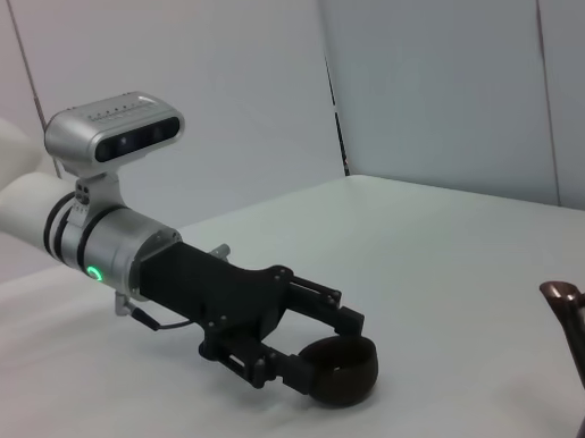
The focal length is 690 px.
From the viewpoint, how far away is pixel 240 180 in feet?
3.129

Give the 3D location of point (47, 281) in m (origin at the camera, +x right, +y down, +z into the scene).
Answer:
(-0.281, 0.072, 0.807)

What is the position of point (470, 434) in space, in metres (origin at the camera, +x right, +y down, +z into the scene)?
(0.096, 0.116, 0.372)

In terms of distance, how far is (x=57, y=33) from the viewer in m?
0.815

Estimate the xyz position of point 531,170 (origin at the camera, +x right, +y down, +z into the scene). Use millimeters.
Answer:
(255, -52, 730)

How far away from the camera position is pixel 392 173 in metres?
0.949

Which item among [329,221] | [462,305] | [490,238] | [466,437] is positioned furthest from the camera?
[329,221]

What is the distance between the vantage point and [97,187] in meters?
0.473

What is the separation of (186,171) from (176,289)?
1.581 feet

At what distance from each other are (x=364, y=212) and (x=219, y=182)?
21.9cm

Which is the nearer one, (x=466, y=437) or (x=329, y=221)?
(x=466, y=437)

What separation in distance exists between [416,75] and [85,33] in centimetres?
39.9

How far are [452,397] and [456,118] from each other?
463 mm

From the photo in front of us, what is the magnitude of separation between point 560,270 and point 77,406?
0.385 metres

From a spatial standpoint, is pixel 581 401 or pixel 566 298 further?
pixel 581 401

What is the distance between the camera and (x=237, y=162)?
94.7cm

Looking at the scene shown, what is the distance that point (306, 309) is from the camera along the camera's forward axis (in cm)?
45.9

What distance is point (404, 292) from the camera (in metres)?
0.575

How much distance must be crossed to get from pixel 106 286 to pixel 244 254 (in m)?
0.150

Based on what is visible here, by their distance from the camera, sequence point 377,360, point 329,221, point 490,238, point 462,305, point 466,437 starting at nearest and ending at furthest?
point 466,437, point 377,360, point 462,305, point 490,238, point 329,221

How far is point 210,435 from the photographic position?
422 mm

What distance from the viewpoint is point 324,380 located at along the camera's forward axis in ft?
1.364

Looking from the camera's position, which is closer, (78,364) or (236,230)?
(78,364)
